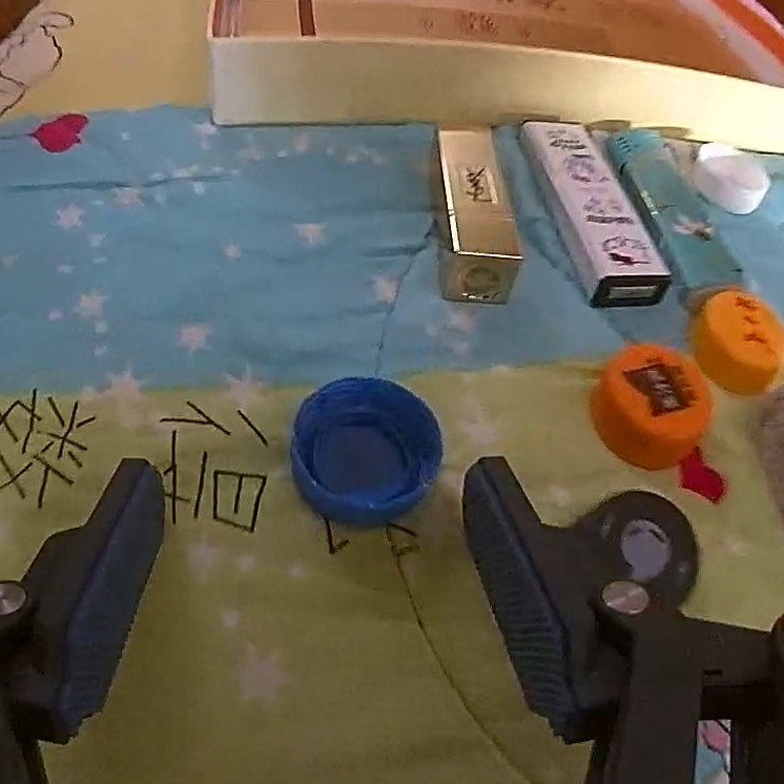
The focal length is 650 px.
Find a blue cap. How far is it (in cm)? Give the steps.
Pixel: (366, 450)
Endpoints: (290, 447), (441, 458)
Apparent span = √((441 - 290)² + (458 - 447)²) = 151 px
True span ≈ 3.1 cm
Distance from the camera = focal length · true span / apparent span = 650 · 3.1 / 151 = 13.3 cm
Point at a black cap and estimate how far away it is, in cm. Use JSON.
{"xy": [644, 544], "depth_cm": 11.2}
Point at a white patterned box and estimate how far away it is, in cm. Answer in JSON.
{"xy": [597, 217], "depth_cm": 18.1}
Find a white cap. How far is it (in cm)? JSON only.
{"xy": [730, 177], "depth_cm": 20.2}
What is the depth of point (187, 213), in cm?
18.4
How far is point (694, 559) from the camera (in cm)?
10.9
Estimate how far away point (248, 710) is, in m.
0.099
